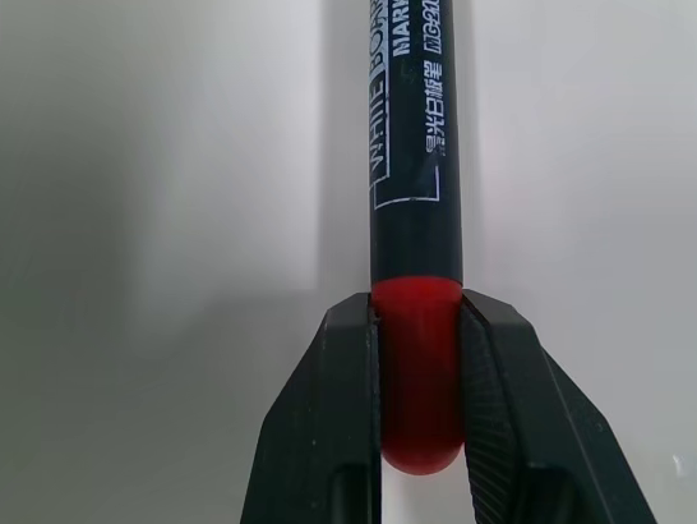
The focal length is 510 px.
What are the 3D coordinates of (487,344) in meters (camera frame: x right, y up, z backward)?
(0.020, -0.012, -0.073)

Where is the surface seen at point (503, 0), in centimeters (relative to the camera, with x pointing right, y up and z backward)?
(4.0, 6.7, -12.8)

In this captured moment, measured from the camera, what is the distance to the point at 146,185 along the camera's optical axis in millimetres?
114

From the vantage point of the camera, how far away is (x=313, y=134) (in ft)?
0.38

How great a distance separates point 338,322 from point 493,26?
9.2cm

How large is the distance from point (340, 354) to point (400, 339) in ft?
0.06

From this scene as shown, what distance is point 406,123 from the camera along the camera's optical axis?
3.56 inches

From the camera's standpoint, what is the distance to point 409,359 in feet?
0.27

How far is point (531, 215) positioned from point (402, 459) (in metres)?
0.06

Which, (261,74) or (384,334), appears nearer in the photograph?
(384,334)

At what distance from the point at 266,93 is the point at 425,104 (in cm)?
4.6

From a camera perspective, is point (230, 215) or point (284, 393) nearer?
point (284, 393)

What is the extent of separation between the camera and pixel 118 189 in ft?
0.37

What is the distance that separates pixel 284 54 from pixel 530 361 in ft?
0.31

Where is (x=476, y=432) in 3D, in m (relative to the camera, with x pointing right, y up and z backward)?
(0.019, -0.025, -0.073)

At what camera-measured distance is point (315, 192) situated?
11.3 centimetres

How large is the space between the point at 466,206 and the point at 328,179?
3.2 centimetres

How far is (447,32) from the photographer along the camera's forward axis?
0.10 metres

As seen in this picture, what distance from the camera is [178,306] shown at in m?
0.11

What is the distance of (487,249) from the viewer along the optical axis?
0.362 feet

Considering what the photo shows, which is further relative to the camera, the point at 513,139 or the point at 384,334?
the point at 513,139
